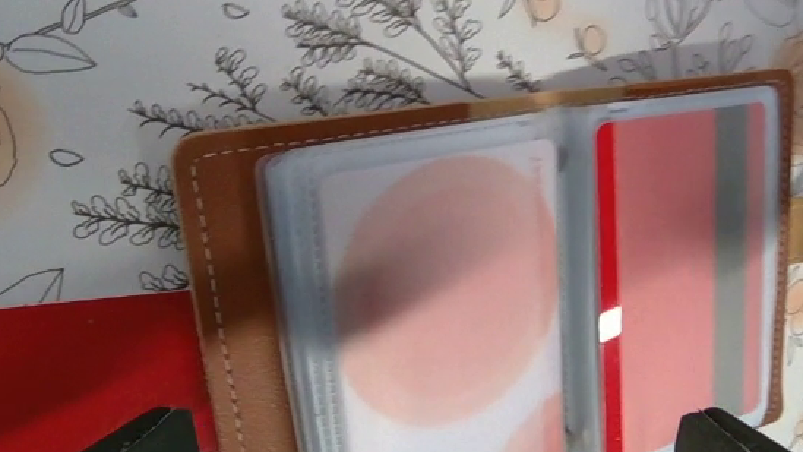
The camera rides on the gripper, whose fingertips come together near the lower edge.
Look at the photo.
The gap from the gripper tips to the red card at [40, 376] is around 7 cm.
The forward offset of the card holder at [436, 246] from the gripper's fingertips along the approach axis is 3 cm.
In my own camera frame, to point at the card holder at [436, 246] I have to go up.
